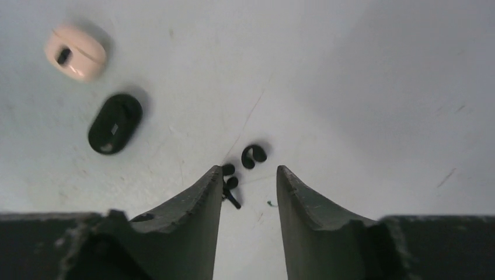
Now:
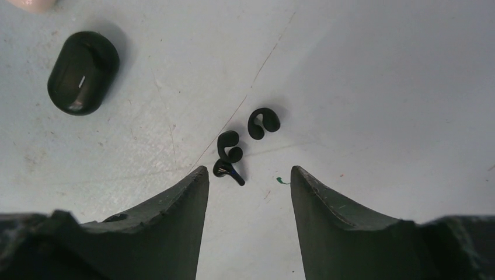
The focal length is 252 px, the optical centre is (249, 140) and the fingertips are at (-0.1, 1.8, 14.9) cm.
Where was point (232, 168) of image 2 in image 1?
[230, 194]
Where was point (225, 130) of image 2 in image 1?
[224, 163]
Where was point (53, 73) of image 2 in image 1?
[93, 123]
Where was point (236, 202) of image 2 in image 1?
[234, 225]
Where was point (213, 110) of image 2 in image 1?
[214, 148]
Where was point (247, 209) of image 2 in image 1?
[244, 230]
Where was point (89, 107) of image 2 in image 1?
[117, 149]
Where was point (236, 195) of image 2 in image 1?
[234, 218]
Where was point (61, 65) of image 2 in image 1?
[100, 117]
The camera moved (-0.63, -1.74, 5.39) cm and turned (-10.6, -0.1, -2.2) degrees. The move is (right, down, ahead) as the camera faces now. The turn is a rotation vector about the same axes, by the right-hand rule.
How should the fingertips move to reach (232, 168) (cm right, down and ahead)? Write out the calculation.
Same point in image 1: (230, 194)
Lens distortion: small
Corrected for the turn = (230, 194) rotated by (10.6, 0.1, 2.2) degrees = (230, 146)
Disparity in y = 146 - 168 = -22 px
Pixels from centre = 146 - 140 = 6 px
Depth = (focal length * move down - pixels from centre * move ahead) / disparity = (252 * (-1.74) - 6 * 5.39) / (-22) = (-438.48 - 32.34) / (-22) = -470.82 / (-22) = 21.4 cm
Right of the camera = (x - centre x) * depth / focal length = (232 - 249) * 21.4 / 252 = -1.4 cm
Down from the camera = (y - centre y) * depth / focal length = (168 - 140) * 21.4 / 252 = 2.4 cm
From the fingertips = (right, down, depth) - fingertips = (-1.4, 2.4, 21.4) - (-0.1, 1.8, 14.9) = (-1.3, 0.6, 6.5) cm
Would closing now pinch that exact spot? no
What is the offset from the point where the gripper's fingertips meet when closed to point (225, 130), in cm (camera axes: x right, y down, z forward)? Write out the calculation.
Same point in image 1: (224, 163)
Lens distortion: small
Corrected for the turn = (224, 163) rotated by (10.6, 0.1, 2.2) degrees = (224, 115)
Disparity in y = 115 - 130 = -15 px
Pixels from centre = 115 - 140 = -25 px
Depth = (focal length * move down - pixels from centre * move ahead) / disparity = (252 * (-1.74) - (-25) * 5.39) / (-15) = (-438.48 - (-134.75)) / (-15) = -303.73 / (-15) = 20.2 cm
Right of the camera = (x - centre x) * depth / focal length = (225 - 249) * 20.2 / 252 = -1.9 cm
Down from the camera = (y - centre y) * depth / focal length = (130 - 140) * 20.2 / 252 = -0.8 cm
From the fingertips = (right, down, depth) - fingertips = (-1.9, -0.8, 20.2) - (-0.1, 1.8, 14.9) = (-1.8, -2.6, 5.3) cm
Would closing now pinch that exact spot? no
